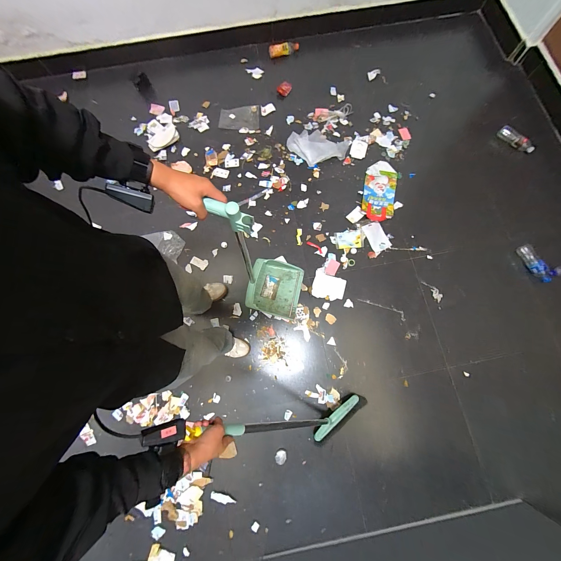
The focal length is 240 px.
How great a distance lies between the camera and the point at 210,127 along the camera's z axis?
1.588m

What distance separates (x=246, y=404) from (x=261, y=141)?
5.047 ft

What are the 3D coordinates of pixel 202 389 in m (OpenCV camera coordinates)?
(-0.387, 0.543, 1.209)

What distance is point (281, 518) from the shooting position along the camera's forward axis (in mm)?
1091

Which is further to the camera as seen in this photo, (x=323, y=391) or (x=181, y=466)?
(x=323, y=391)

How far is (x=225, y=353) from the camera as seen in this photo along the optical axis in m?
1.180

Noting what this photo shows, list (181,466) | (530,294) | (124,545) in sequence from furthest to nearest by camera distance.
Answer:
(530,294), (124,545), (181,466)

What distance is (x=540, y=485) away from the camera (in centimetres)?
106.0

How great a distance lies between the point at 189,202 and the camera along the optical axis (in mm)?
435

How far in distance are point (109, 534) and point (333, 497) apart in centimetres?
98.5

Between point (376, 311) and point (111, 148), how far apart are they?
4.170 feet

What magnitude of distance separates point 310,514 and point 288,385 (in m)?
0.547

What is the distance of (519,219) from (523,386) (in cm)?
99.2

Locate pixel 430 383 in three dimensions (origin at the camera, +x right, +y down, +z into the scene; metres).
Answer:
(0.764, 0.523, 1.235)

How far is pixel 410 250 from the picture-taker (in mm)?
1384

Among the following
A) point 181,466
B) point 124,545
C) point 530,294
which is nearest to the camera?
point 181,466

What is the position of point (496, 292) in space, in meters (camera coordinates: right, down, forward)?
(1.171, 0.067, 1.314)

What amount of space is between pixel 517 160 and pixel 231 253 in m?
1.870

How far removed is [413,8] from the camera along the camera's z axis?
1.613 meters

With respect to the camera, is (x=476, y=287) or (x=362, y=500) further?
(x=476, y=287)

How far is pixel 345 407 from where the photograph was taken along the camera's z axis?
3.693ft

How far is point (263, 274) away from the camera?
1.200m

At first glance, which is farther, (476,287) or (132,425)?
(476,287)
